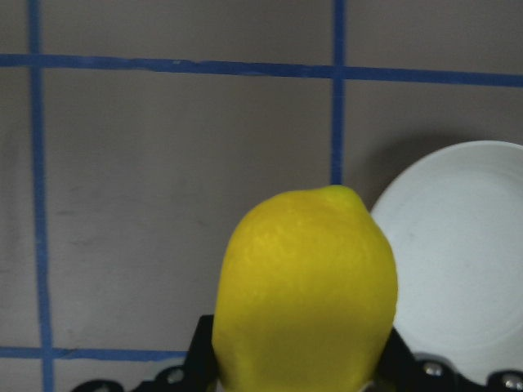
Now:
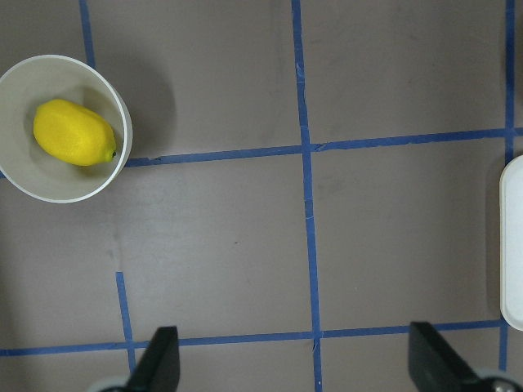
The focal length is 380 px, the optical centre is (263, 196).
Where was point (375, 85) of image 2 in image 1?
[145, 279]
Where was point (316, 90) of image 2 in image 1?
[63, 277]
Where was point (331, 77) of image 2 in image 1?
[84, 263]
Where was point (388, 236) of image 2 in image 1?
out of view
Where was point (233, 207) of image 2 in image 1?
out of view
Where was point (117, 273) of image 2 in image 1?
out of view
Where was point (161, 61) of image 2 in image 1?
out of view
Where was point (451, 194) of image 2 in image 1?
out of view
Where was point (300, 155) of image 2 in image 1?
[37, 361]
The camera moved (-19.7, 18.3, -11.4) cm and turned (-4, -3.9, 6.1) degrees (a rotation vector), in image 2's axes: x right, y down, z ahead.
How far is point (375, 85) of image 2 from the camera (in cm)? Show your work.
Match in image 1: (145, 279)
Lens distortion: small
Corrected for the turn = (145, 279) rotated by (4, 3.9, -6.1) degrees = (182, 261)
Parallax in x = 182 − 375 = -193 px
Pixels from centre = 182 − 263 = -81 px
Depth = (focal length × move right − pixels from centre × move ahead) ÷ parallax = (380 × (-19.7) − (-81) × (-11.4)) ÷ (-193) = (-7486 − 923.4) ÷ (-193) = -8409.4 ÷ (-193) = 43.6 cm
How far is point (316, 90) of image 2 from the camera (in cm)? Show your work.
Match in image 1: (63, 277)
Lens distortion: small
Corrected for the turn = (63, 277) rotated by (4, 3.9, -6.1) degrees = (105, 266)
Parallax in x = 105 − 316 = -211 px
Pixels from centre = 105 − 263 = -158 px
Depth = (focal length × move right − pixels from centre × move ahead) ÷ parallax = (380 × (-19.7) − (-158) × (-11.4)) ÷ (-211) = (-7486 − 1801.2) ÷ (-211) = -9287.2 ÷ (-211) = 44.0 cm
